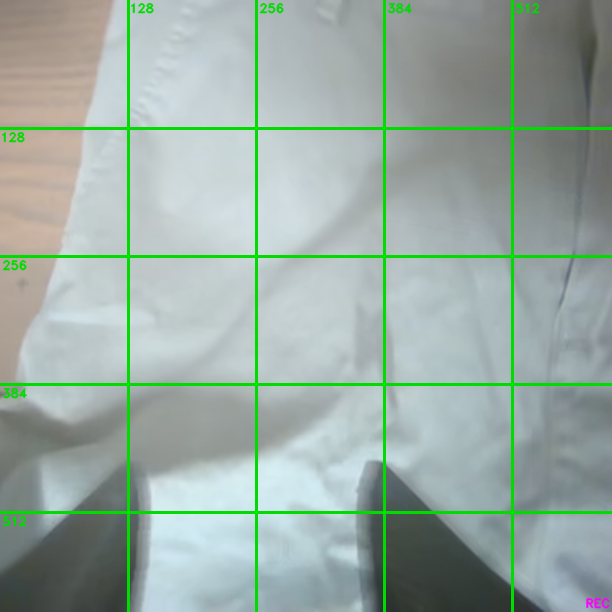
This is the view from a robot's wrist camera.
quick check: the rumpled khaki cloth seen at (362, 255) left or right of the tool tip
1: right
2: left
1
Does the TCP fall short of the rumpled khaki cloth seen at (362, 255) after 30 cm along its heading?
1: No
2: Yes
1
